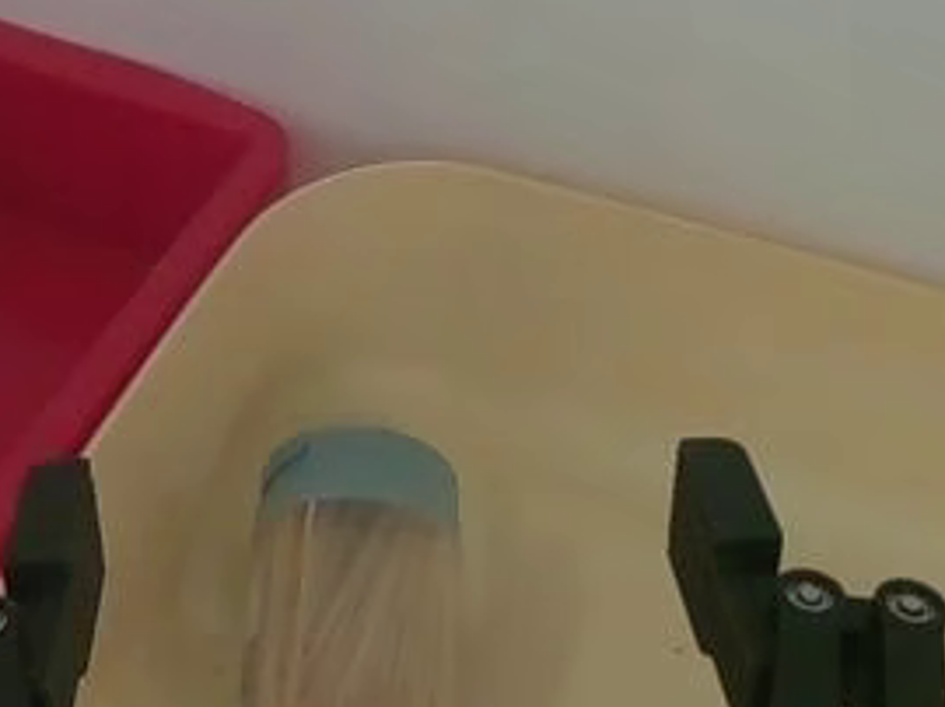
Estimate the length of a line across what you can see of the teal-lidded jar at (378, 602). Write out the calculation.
Physical size: about 5.0 cm
Endpoints: (247, 596), (461, 607)
Apparent size = sqrt((461 - 247)^2 + (607 - 596)^2) = 214 px
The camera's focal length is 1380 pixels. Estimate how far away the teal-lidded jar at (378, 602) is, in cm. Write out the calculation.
Distance from the camera = focal length * physical size / apparent size = 1380 * 5.0 / 214 = 32.2 cm
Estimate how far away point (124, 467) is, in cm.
29.8
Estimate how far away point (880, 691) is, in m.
0.140
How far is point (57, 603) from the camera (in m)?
0.148
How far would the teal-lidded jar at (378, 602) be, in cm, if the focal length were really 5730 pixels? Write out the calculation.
Distance from the camera = focal length * physical size / apparent size = 5730 * 5.0 / 214 = 133.9 cm
